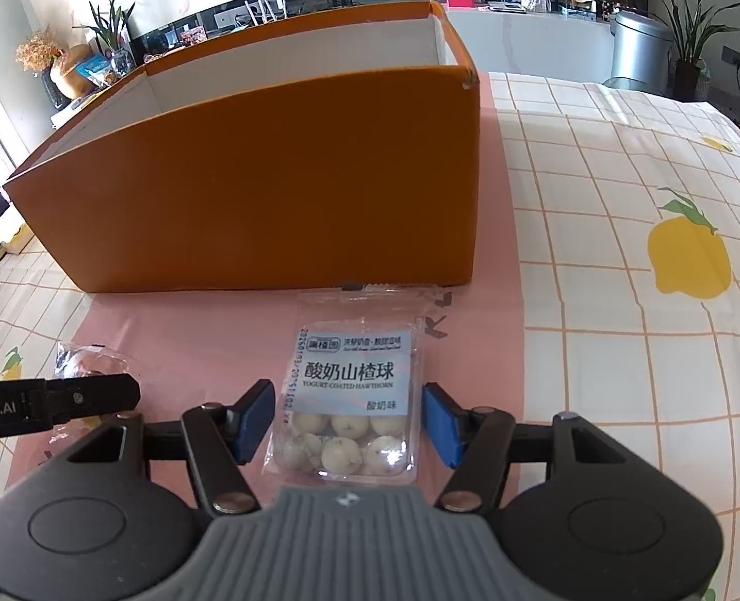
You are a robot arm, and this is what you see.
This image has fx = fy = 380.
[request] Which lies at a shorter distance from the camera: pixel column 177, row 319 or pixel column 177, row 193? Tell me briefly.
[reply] Pixel column 177, row 193, I think.
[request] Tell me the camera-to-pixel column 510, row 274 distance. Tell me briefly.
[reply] The depth is 20.3 centimetres.
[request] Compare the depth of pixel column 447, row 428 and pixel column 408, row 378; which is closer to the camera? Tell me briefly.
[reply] It's pixel column 447, row 428.
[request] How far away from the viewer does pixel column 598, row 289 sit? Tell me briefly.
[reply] Pixel column 598, row 289 sits about 18.8 centimetres away.
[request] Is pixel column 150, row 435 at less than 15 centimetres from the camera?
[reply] yes
